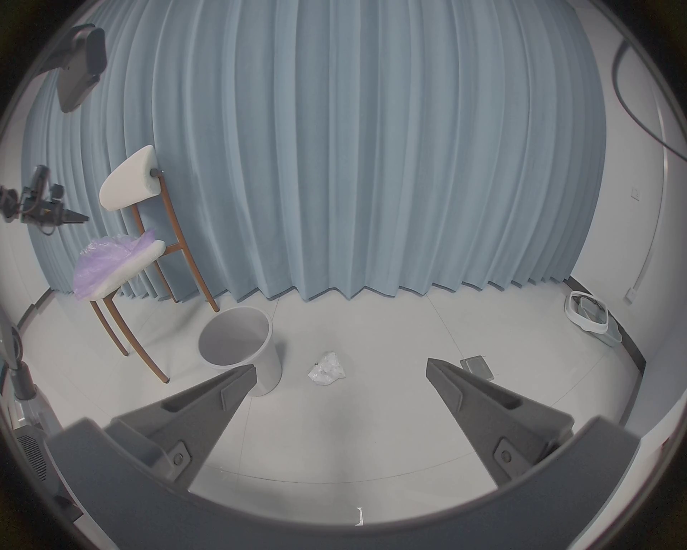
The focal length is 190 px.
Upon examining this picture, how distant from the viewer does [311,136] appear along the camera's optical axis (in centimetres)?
53.0

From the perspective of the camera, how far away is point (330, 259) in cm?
84.9

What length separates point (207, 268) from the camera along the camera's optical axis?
81.1 cm

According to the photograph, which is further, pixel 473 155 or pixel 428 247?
pixel 428 247

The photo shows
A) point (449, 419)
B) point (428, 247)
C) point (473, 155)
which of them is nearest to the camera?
point (449, 419)

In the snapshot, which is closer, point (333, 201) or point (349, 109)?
point (349, 109)

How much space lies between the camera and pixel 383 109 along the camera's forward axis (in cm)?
49.6

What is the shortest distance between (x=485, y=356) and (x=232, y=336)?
0.901 m

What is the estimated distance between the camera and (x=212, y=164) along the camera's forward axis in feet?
1.820

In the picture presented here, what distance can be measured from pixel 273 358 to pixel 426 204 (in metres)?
0.757

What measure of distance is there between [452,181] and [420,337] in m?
0.607

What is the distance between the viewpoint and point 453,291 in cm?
88.4

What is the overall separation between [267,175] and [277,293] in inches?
20.99

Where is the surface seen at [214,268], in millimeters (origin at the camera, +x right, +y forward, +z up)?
(-650, 824, 39)

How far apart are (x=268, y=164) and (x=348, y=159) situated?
0.294m

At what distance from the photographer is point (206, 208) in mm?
616

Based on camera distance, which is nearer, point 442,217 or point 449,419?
point 449,419

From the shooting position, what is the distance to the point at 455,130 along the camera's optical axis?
0.490m

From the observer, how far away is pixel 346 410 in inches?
17.71

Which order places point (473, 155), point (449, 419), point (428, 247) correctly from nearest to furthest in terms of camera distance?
point (449, 419)
point (473, 155)
point (428, 247)

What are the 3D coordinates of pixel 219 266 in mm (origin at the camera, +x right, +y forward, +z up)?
(-582, 778, 47)

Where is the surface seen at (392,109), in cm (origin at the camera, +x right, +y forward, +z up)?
(17.0, 48.7, 56.6)

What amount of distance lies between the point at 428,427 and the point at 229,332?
65.5 centimetres
